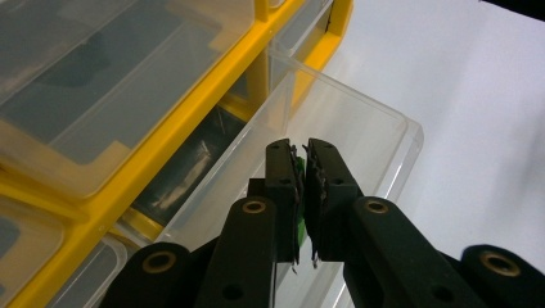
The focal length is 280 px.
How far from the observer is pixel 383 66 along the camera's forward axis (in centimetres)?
28.8

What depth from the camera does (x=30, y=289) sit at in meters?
0.090

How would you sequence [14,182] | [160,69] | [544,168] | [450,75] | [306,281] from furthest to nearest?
1. [450,75]
2. [544,168]
3. [306,281]
4. [160,69]
5. [14,182]

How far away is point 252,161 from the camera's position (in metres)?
0.221

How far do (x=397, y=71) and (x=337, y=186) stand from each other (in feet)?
0.831

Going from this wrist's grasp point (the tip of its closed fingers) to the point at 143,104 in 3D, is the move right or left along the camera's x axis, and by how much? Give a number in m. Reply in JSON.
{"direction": "left", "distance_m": 0.057}

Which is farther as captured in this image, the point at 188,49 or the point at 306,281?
the point at 306,281

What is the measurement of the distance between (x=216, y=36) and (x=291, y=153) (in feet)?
0.203

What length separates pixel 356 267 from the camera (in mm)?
73

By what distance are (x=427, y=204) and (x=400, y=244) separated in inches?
7.68

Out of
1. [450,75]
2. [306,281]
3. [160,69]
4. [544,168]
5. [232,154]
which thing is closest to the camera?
[160,69]

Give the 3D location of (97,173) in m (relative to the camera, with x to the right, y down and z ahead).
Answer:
(-0.062, 0.007, 0.098)

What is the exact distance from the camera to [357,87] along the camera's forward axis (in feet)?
0.905

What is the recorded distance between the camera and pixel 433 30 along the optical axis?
31.2 centimetres

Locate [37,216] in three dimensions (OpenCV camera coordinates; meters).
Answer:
(-0.071, 0.019, 0.083)

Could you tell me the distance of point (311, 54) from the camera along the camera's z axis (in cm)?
26.1

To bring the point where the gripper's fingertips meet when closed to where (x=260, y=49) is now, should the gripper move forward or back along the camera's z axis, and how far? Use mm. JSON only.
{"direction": "forward", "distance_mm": 34}

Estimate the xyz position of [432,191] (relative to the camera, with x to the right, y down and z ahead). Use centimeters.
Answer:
(13.3, 3.1, 23.2)

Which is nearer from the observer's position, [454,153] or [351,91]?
[351,91]

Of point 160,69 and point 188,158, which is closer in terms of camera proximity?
point 160,69

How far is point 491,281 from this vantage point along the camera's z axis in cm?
5.3

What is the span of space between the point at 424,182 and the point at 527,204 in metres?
0.084

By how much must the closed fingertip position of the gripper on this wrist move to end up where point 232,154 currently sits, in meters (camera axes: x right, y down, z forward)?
(-0.029, -0.007, 0.023)

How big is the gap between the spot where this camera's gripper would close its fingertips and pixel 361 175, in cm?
13.9

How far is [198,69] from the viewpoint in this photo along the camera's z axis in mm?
120

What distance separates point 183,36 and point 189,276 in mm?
87

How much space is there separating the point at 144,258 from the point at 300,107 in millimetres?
222
